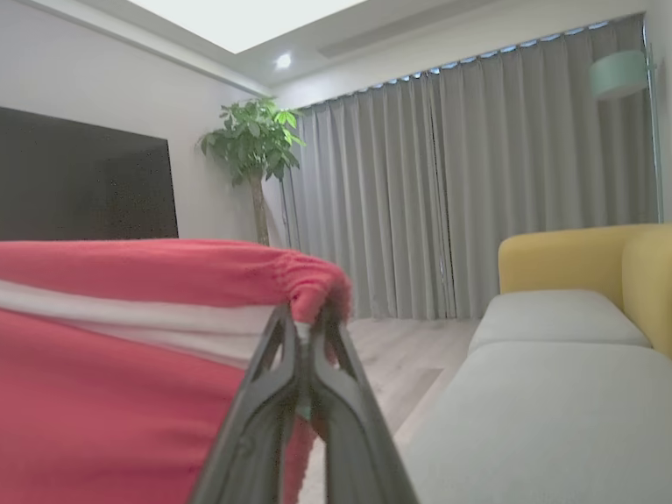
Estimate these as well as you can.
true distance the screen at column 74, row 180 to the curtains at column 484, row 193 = 2.9 metres
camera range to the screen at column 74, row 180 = 2.3 metres
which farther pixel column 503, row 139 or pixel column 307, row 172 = pixel column 307, row 172
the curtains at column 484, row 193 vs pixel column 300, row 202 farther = pixel column 300, row 202
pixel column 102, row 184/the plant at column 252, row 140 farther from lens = the plant at column 252, row 140
